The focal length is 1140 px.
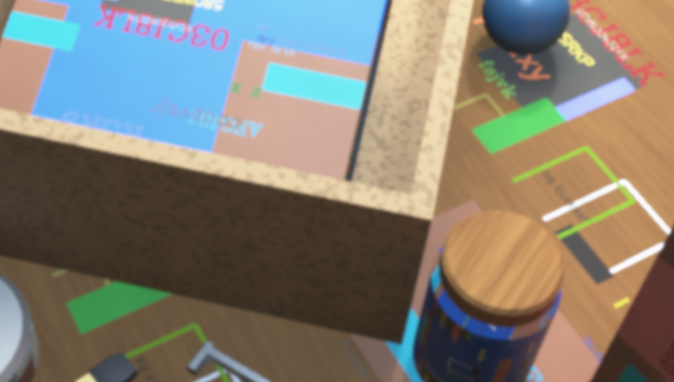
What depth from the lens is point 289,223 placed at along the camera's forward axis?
1.807ft

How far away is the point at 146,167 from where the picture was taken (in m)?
0.54

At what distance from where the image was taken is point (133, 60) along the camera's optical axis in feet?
2.04

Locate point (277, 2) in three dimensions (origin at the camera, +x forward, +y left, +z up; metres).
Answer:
(0.634, 0.033, 0.106)

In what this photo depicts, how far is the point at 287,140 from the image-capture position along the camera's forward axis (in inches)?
23.84

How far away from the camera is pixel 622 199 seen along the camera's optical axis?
0.69 meters

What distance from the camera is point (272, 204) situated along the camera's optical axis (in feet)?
1.78

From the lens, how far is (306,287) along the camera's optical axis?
59.5 cm

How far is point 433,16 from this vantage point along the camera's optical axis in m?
0.77

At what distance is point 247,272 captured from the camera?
0.59 meters
